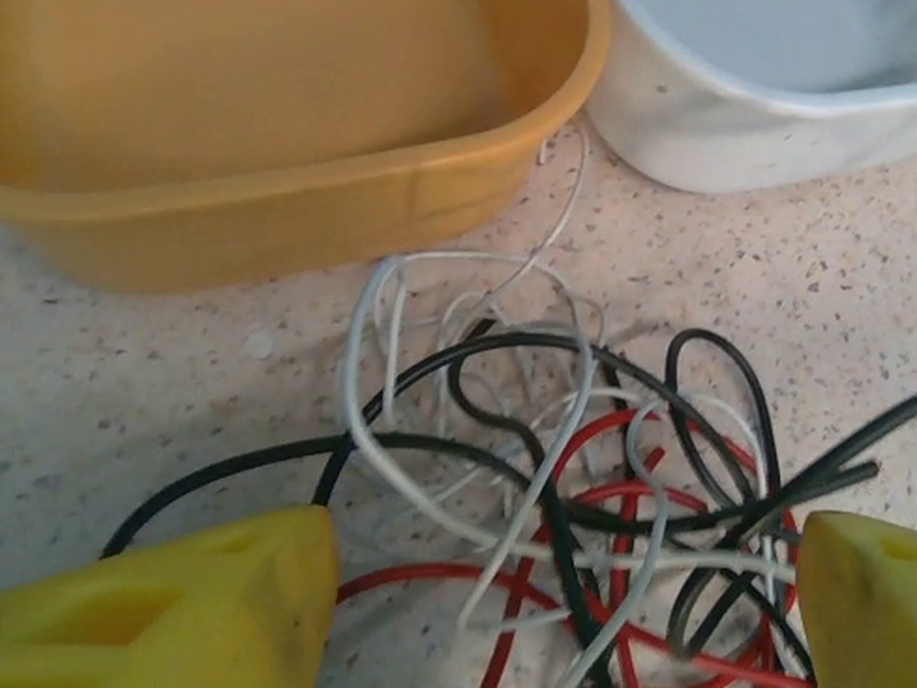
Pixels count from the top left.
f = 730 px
> Tell me how the hand must move, in its own frame, to be at the white tray at 818,2.
10.2 cm to the right, 4.0 cm up, 25.0 cm forward
> Is the orange tray at 237,21 left or right of the gripper, and by how much?
10.7 cm to the left
> I'd like to know the vertical offset, gripper frame, from my fingers' line to the orange tray at 237,21.
4.1 cm up
> How far in front of the end effector tip, along its axis, is the orange tray at 237,21?
17.7 cm
